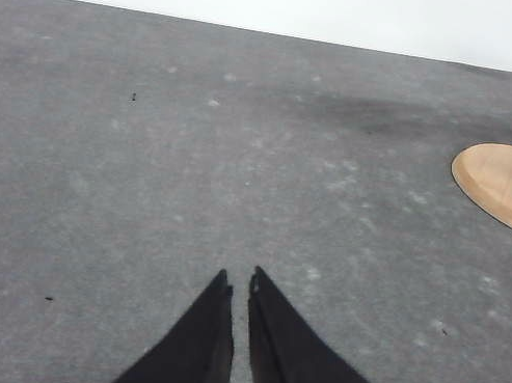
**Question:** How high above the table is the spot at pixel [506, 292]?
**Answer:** About 0.0 inches

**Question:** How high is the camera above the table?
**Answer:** About 8.1 inches

